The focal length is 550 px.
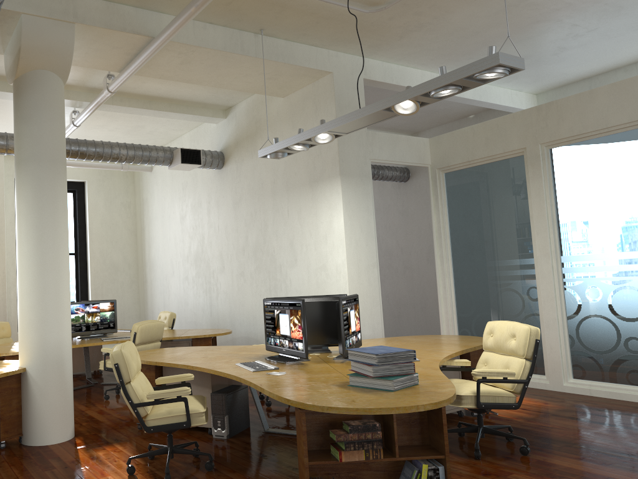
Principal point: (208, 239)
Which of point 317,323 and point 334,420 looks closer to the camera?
point 334,420

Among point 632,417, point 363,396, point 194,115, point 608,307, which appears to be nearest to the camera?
point 363,396

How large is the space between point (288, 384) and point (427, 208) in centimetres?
884

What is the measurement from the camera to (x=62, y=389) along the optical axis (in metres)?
5.43

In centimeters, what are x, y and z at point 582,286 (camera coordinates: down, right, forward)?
(54, 429, 633)

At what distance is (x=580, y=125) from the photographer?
627cm

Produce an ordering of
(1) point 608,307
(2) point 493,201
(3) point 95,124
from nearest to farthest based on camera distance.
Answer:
1. (1) point 608,307
2. (2) point 493,201
3. (3) point 95,124

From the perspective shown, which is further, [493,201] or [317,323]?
[493,201]

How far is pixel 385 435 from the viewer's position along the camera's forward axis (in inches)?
137

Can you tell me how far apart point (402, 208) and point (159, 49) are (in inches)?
311

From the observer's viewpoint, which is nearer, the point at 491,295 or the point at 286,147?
the point at 286,147

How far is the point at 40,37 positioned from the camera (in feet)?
17.8

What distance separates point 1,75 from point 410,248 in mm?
8759

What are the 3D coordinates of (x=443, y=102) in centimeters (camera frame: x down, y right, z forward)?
(-241, 415, 974)

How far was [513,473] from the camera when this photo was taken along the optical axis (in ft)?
13.0

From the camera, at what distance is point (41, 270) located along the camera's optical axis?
544cm

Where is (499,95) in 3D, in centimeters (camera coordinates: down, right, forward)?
(-235, 477, 904)

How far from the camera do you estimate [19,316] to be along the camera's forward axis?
5.50m

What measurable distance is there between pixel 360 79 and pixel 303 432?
5542 millimetres

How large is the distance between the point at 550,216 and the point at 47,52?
6005mm

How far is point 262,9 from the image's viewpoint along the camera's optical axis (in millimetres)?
6086

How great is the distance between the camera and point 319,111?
24.5ft

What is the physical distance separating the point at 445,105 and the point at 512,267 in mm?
4001
